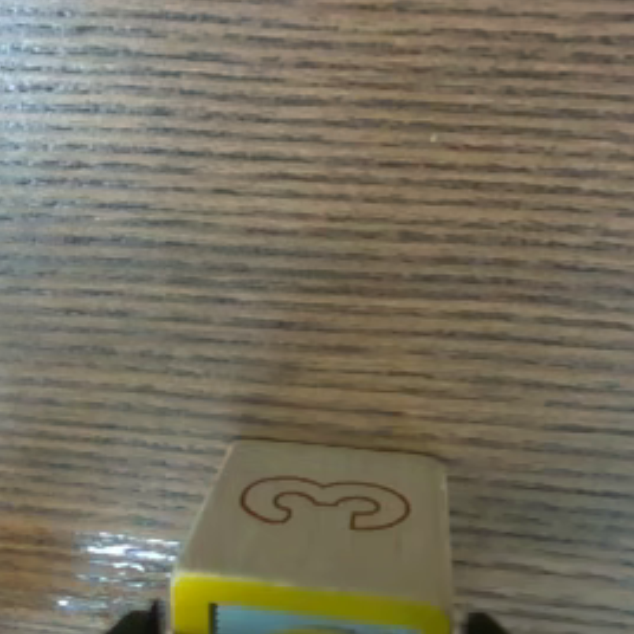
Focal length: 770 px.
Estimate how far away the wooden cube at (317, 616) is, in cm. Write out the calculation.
True span ≈ 2.9 cm
Opposite edges: (173, 603), (447, 628)
Span in the image = √((447 - 173)² + (628 - 603)²) = 275 px
Distance = focal length · true span / span in the image = 770 · 2.9 / 275 = 8.1 cm
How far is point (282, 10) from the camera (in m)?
0.086
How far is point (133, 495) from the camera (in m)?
0.114
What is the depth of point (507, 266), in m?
0.094
